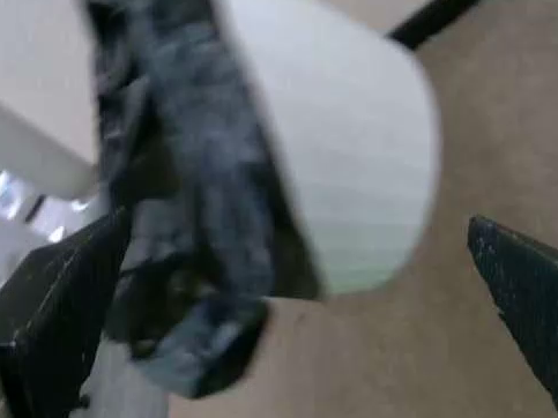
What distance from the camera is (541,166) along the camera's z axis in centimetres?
51.4

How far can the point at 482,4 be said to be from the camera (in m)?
0.641

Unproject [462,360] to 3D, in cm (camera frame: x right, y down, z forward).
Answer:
(23.2, 14.5, 49.1)

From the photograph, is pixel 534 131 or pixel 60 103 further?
pixel 60 103

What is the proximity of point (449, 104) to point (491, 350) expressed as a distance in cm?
29.6

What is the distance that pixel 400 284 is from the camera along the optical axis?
0.574 m

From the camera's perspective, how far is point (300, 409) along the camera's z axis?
59.7 centimetres

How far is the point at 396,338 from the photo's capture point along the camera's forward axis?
549 mm

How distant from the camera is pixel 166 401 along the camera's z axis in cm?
78.0

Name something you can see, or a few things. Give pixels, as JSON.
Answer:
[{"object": "trash bin", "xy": [349, 185]}]

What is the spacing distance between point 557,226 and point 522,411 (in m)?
0.173

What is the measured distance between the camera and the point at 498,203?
531 mm

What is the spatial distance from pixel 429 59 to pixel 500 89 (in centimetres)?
13.0

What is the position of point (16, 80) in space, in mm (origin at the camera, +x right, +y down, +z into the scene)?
(-460, -170, 621)

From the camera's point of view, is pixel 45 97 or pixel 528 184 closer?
pixel 528 184

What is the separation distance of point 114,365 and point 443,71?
899mm

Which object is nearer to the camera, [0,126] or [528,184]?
[528,184]

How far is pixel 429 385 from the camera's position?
50.3 centimetres
